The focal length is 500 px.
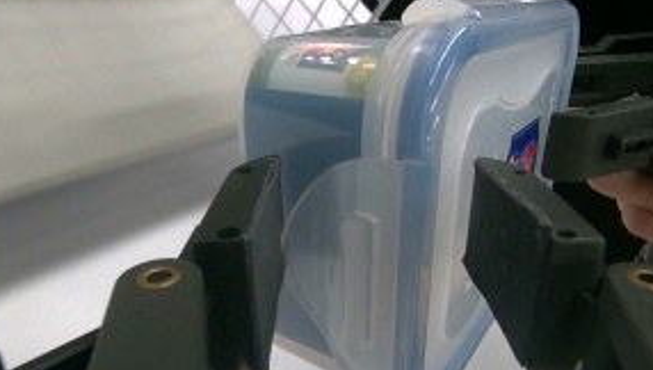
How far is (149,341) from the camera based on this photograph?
6.1 cm

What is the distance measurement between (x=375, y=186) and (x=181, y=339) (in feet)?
0.20

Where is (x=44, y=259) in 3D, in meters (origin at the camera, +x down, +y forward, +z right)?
(0.036, 0.239, -0.136)

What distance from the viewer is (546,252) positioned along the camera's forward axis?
7.8cm

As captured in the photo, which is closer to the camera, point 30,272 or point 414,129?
point 414,129

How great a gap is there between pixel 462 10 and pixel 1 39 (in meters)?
0.28

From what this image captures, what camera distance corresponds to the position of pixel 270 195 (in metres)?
0.10

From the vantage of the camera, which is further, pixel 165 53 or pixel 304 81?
pixel 165 53

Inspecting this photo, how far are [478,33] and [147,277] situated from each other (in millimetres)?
87

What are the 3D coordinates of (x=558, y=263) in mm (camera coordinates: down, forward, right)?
(13, 77, 37)

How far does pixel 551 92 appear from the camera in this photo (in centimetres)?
17.7

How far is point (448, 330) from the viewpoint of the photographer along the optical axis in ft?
0.46

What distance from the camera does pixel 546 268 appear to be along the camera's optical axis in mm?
78

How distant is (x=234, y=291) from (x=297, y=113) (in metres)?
0.06

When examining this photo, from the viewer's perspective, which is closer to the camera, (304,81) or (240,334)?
(240,334)

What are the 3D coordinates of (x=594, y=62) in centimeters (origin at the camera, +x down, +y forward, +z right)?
(-5.2, 20.7, 11.4)

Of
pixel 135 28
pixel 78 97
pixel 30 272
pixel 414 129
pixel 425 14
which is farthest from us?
pixel 135 28

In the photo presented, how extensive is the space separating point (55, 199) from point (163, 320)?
0.23 m

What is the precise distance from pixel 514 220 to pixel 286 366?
0.21 m

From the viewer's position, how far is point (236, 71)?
38.3 cm

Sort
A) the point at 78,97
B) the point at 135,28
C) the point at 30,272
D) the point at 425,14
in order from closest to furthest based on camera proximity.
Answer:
the point at 425,14, the point at 30,272, the point at 78,97, the point at 135,28

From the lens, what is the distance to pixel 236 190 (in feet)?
0.32

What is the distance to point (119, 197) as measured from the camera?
0.28 metres
